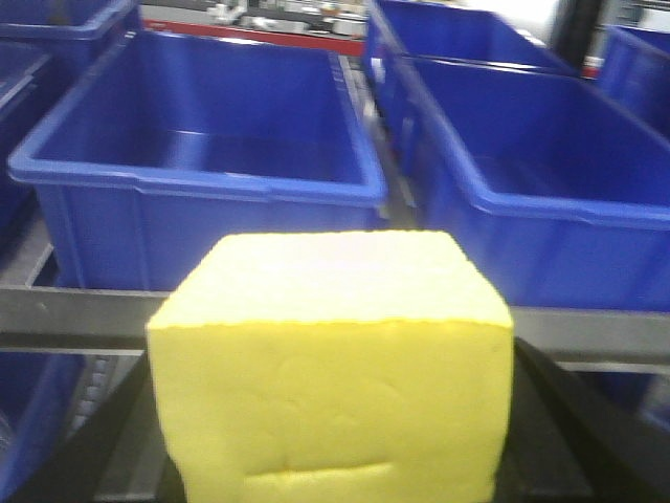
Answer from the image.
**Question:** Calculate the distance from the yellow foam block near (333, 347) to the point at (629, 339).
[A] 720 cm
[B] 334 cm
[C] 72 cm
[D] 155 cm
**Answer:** [C]

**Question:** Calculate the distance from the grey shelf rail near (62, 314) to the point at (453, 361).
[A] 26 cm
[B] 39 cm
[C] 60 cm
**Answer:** [C]

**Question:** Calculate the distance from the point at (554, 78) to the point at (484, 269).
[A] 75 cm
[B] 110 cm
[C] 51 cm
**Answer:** [C]

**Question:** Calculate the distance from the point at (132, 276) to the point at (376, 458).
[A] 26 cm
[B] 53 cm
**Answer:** [B]

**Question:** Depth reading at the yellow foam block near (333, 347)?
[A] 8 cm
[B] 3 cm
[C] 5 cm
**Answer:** [A]

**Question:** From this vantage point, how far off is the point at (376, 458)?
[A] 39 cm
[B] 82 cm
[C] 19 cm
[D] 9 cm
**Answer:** [D]

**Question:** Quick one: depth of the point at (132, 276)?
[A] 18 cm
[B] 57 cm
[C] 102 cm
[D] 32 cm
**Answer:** [B]

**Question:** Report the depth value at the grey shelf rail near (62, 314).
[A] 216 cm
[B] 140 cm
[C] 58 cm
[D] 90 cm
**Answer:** [C]

